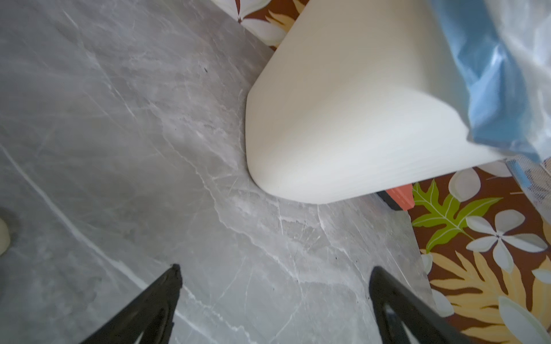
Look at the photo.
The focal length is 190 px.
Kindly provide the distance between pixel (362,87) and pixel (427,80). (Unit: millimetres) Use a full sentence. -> From pixel (362,87) to pixel (427,80) it is 39 millimetres.
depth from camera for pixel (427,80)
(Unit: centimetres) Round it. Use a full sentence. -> The depth of pixel (427,80) is 12 centimetres.
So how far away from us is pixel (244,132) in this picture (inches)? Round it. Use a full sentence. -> Relative to the camera, pixel (244,132) sits at a depth of 12 inches.
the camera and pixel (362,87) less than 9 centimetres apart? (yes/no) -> no
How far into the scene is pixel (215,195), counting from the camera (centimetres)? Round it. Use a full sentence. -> Pixel (215,195) lies at roughly 24 centimetres from the camera.
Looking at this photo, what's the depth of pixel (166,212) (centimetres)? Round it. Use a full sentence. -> From where the picture was taken, pixel (166,212) is about 20 centimetres away.
